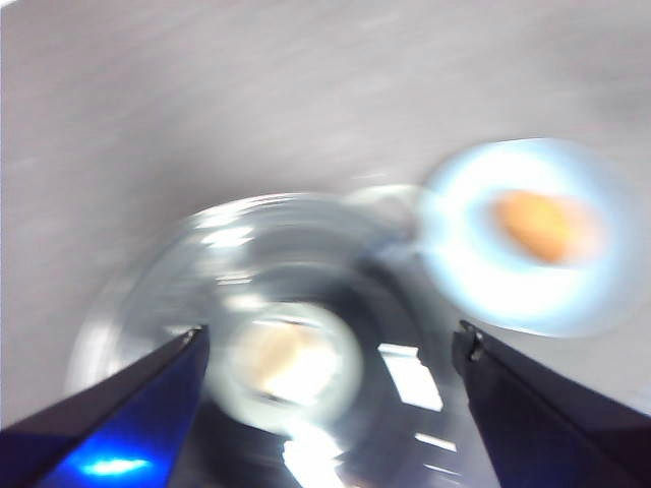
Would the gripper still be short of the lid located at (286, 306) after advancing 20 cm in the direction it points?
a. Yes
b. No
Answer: b
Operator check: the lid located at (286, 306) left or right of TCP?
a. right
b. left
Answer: b
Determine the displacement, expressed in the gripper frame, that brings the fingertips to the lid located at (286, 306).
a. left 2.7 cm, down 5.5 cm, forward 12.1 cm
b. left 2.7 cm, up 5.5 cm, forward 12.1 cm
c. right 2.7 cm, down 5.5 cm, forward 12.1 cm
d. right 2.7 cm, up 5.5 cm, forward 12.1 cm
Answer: a
